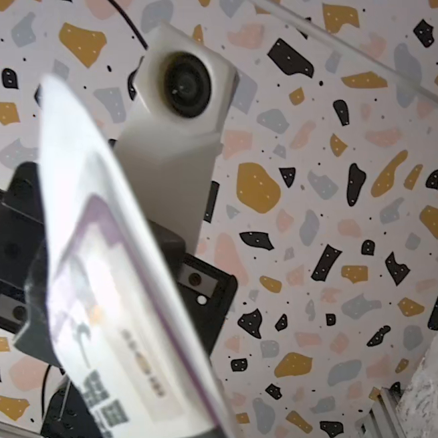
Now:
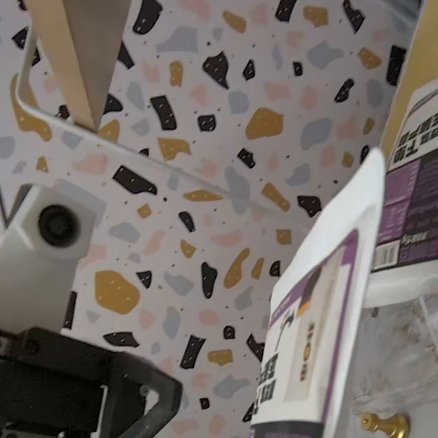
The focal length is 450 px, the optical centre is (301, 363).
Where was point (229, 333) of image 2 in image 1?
[368, 248]
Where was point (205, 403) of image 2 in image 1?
[331, 319]
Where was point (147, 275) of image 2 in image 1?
[290, 172]
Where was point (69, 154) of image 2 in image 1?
[225, 23]
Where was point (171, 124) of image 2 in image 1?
out of view
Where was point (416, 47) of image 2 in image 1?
out of view
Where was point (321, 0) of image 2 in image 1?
out of view
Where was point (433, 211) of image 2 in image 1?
out of view
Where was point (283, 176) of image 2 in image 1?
out of view
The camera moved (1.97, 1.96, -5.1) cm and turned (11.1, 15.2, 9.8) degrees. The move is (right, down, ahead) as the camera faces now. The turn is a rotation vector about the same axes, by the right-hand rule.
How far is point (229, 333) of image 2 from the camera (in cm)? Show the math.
In image 1: (368, 248)
Lens distortion: small, but non-square pixels can throw off triangulation
Depth by eye ≈ 72.3 cm
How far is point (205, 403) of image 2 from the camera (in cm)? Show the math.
In image 1: (331, 319)
Lens distortion: small
With the camera's turn undone = (331, 319) rotated by (-11.1, -15.2, -9.8) degrees = (210, 412)
Parallax in y = 412 - 403 = 9 px, too small to triangulate
Depth by eye ≈ 73.1 cm
